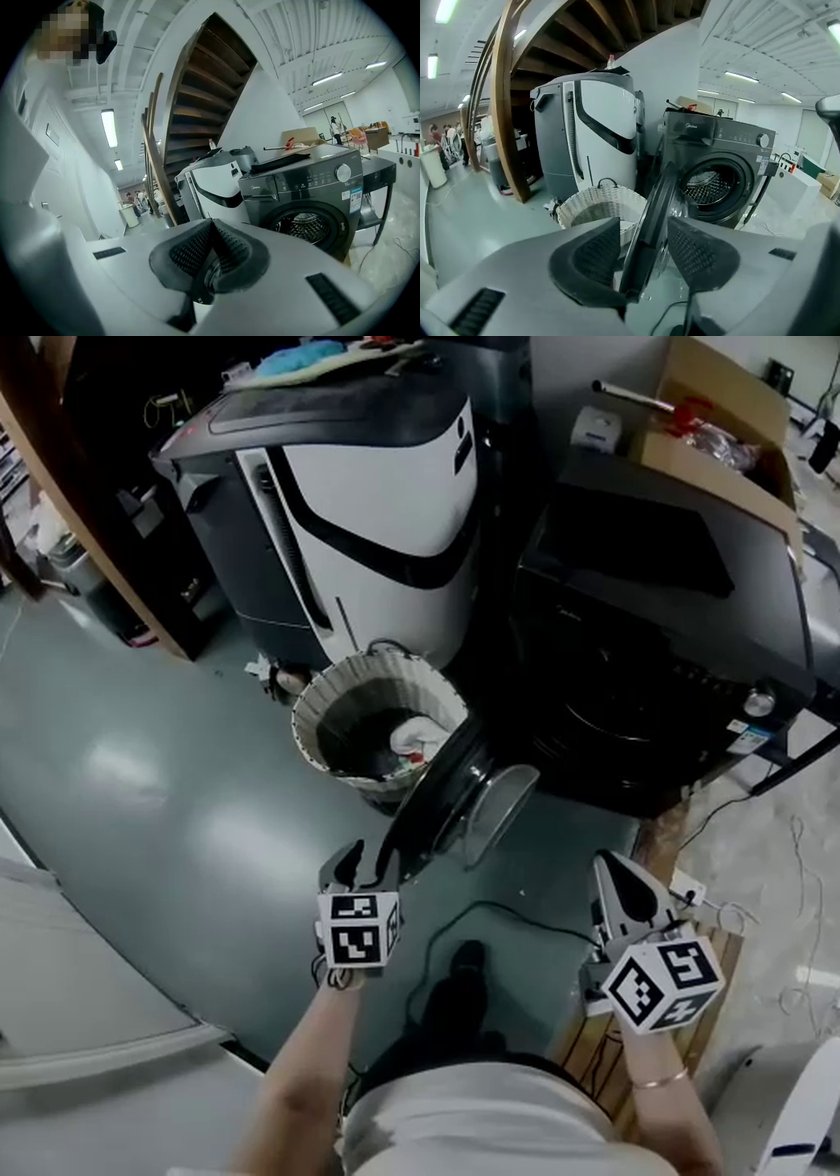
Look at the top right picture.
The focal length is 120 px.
Q: Check which of the spot at (670,65) and the spot at (558,72) is farther from the camera.
A: The spot at (670,65).
Q: How far back from the lens is the spot at (730,88)? A rough figure will do.
A: 417 centimetres.
Q: In this picture, how far from the camera is the spot at (589,130)? A rough figure will do.
A: 67 centimetres.
Q: The spot at (596,200) to the spot at (558,72), how far? A rough figure will do.
A: 162 centimetres.
